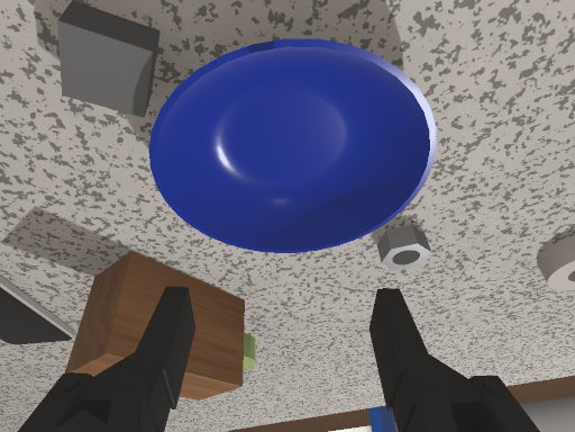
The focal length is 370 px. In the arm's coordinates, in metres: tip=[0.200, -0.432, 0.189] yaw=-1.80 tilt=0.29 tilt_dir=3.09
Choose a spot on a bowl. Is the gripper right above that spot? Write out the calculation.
Bowl: at (292, 145)
Where the gripper would land: (274, 124)
Gap right in the picture ≈ 0.009 m
Gap up in the picture ≈ -0.014 m
Picture right, in the arm's axes = (cos(yaw), sin(yaw)) = (cos(-1.80), sin(-1.80)) = (-0.227, -0.974)
Picture up, in the arm's axes = (-sin(yaw), cos(yaw)) = (0.974, -0.227)
Move = gap right × picture right + gap up × picture up = 0.009 × (-0.227, -0.974) + (-0.014) × (0.974, -0.227) = (-0.016, -0.006) m
New position = tip + move = (0.200, -0.432) + (-0.016, -0.006) = (0.184, -0.438) m
Length of the move = √((-0.016)² + (-0.006)²) = 0.017 m
Lined up (within 0.02 m)? 0.017 < 0.02, so yes
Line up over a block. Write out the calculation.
Block: at (107, 59)
Where the gripper would land: (274, 124)
Gap right in the picture ≈ -0.068 m
Gap up in the picture ≈ 0.044 m
Picture right, in the arm's axes = (cos(yaw), sin(yaw)) = (cos(-1.80), sin(-1.80)) = (-0.227, -0.974)
Picture up, in the arm's axes = (-sin(yaw), cos(yaw)) = (0.974, -0.227)
Move = gap right × picture right + gap up × picture up = -0.068 × (-0.227, -0.974) + 0.044 × (0.974, -0.227) = (0.058, 0.056) m
New position = tip + move = (0.200, -0.432) + (0.058, 0.056) = (0.258, -0.376) m
Length of the move = √(0.058² + 0.056²) = 0.081 m
Lined up already (within 0.02 m)? 0.081 ≥ 0.02, so no
